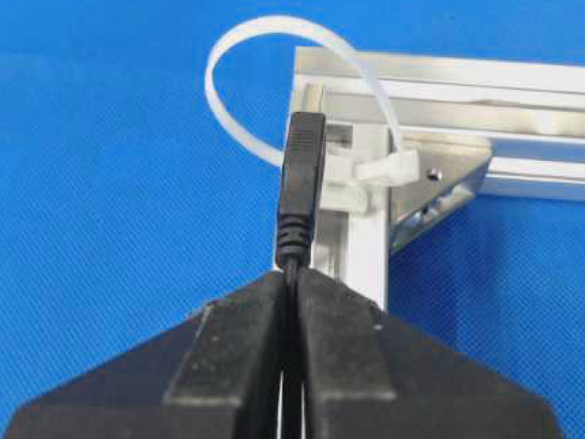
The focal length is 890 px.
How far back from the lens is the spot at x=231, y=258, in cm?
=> Maybe 24.7 centimetres.
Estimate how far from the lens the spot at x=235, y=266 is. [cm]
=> 24.6 centimetres or so.
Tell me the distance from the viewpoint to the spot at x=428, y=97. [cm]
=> About 24.6 centimetres from the camera.
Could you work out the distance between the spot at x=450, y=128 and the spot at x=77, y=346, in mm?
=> ~115 millimetres
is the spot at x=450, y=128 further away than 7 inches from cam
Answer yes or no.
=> Yes
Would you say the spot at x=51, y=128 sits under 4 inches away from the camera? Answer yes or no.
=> No
